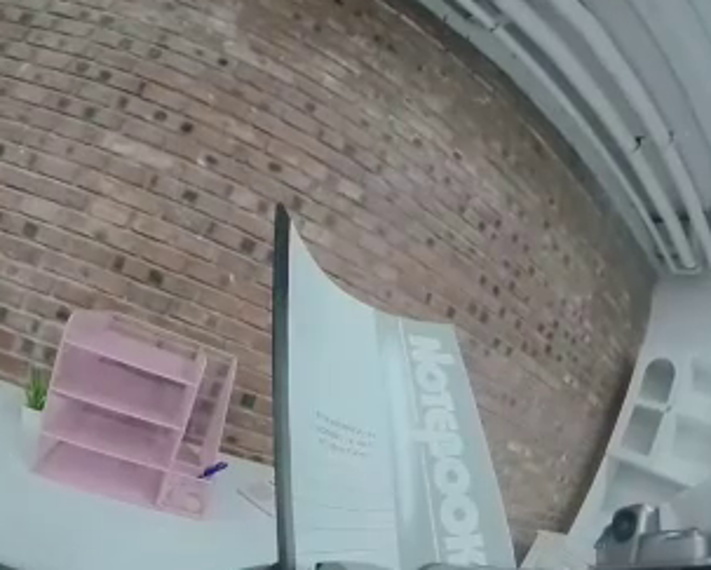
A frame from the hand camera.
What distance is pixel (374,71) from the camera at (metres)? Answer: 1.197
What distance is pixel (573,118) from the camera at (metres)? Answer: 1.535
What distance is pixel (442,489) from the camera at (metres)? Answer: 0.142
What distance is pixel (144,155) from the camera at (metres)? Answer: 0.857
